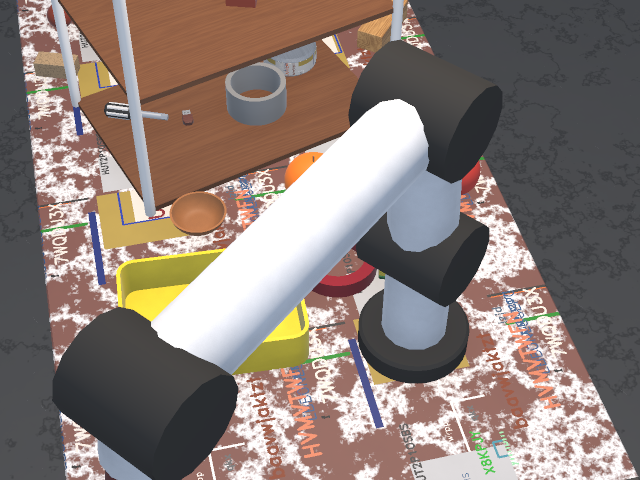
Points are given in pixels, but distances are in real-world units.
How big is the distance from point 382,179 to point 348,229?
2.42 inches

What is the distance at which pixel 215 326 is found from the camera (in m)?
0.974

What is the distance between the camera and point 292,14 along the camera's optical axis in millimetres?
1598

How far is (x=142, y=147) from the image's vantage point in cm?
152.2

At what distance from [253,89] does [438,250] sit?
2.037 feet

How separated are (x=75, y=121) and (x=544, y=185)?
54.94 inches

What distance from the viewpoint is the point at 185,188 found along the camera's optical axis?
1646mm

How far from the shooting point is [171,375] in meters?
0.927

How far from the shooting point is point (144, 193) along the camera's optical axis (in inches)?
62.45

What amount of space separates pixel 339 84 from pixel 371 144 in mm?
735

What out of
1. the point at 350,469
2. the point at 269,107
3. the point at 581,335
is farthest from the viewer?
the point at 581,335

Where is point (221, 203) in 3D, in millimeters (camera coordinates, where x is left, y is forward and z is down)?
(138, 1606, -51)

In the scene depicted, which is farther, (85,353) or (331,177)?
(331,177)

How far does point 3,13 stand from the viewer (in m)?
3.246

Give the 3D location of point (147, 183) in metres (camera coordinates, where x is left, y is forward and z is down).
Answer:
(0.236, 1.572, -0.077)

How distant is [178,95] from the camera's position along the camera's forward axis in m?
1.782

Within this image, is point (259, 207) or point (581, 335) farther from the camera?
point (581, 335)

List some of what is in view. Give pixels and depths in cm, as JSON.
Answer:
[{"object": "bowl", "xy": [198, 213], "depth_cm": 162.0}]
